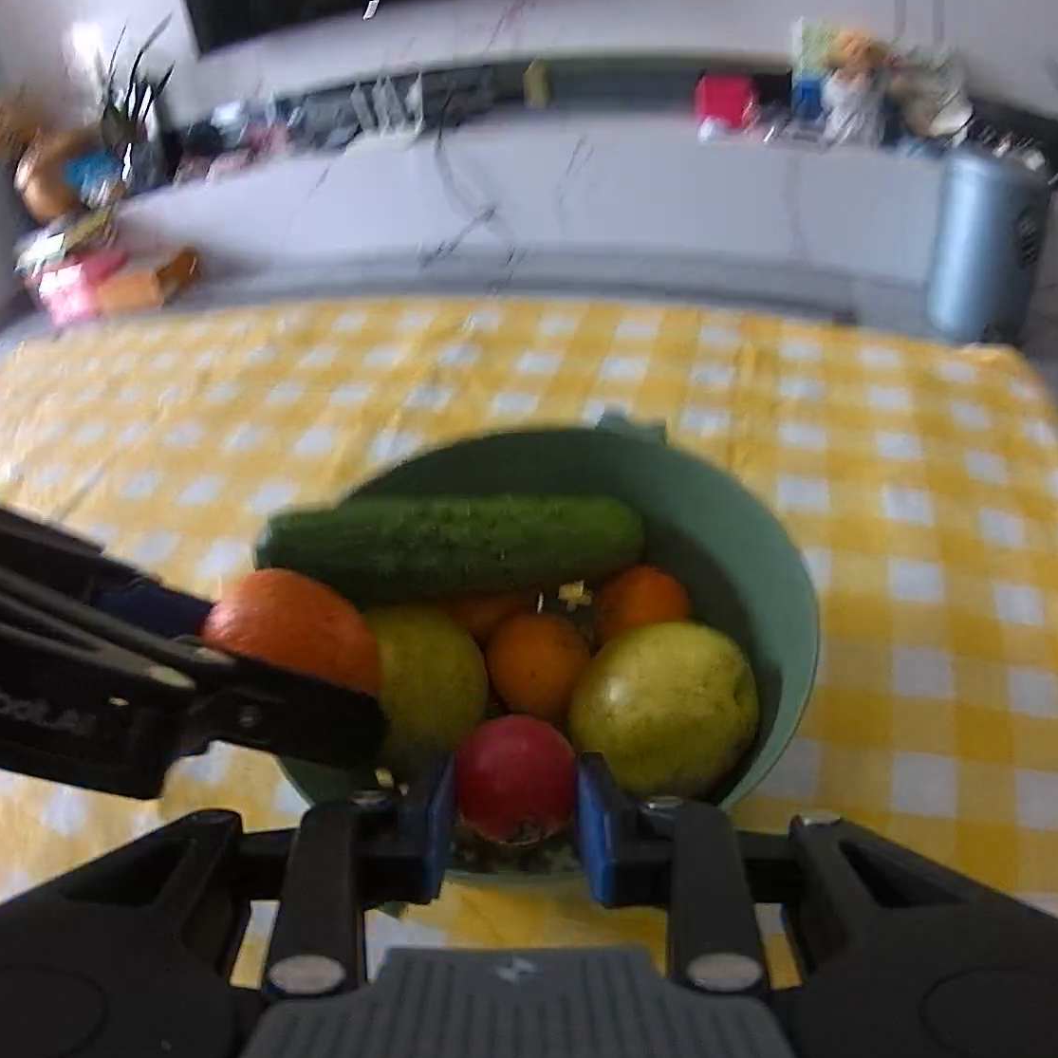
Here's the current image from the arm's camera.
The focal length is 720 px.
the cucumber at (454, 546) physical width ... 1.5 in
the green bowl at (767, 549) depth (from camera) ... 10.0 in
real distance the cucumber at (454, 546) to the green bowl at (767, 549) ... 4.6 in
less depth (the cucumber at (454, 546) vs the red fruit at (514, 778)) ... the red fruit
